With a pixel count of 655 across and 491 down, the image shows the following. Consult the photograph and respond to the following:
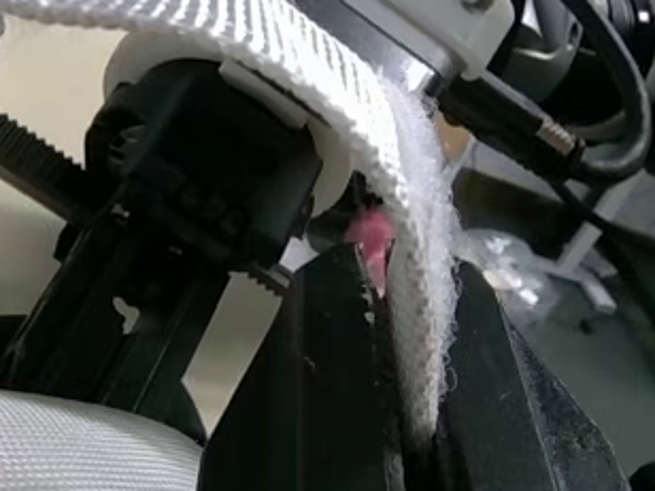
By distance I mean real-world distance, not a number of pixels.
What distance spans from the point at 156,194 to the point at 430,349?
0.360ft

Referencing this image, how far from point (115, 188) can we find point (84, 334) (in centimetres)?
4.2

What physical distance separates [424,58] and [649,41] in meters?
0.18

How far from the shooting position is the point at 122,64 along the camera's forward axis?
190 millimetres

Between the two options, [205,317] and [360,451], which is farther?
[205,317]

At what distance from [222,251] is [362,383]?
110mm

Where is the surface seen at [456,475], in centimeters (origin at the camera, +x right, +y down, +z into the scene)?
(0.9, 1.6, 6.0)

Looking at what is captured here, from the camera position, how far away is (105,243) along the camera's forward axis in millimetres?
168

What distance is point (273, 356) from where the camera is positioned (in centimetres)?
6.9

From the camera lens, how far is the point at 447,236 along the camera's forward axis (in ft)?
0.24

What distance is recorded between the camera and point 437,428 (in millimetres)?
64

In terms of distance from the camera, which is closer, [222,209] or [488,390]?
[488,390]

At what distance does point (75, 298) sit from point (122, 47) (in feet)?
0.21

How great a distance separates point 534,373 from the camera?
0.07 metres

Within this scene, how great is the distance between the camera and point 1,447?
0.331 ft

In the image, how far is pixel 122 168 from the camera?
0.584 feet

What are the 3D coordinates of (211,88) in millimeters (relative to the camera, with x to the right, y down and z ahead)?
(-25, -33, 174)

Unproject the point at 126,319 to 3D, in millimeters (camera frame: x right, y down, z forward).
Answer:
(-41, 15, 169)

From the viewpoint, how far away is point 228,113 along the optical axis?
17.4 centimetres
